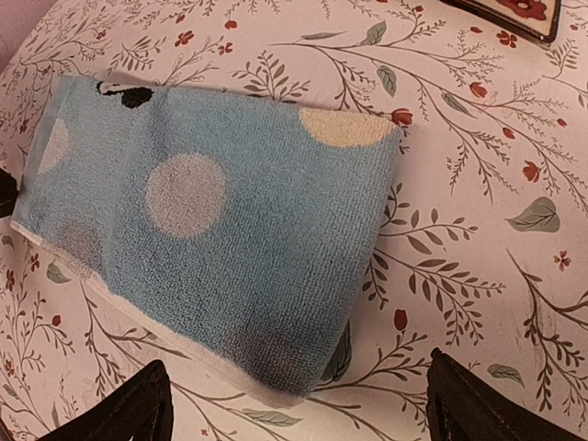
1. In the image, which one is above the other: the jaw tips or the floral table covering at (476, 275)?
the floral table covering at (476, 275)
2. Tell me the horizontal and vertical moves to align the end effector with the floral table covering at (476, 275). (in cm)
8.3 cm right, 0.9 cm up
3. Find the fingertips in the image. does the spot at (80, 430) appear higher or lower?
lower
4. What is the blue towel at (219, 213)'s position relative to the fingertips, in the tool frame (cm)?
3.6 cm left, 3.0 cm up, 6.6 cm forward
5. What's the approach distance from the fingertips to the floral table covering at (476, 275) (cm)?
4.1 cm
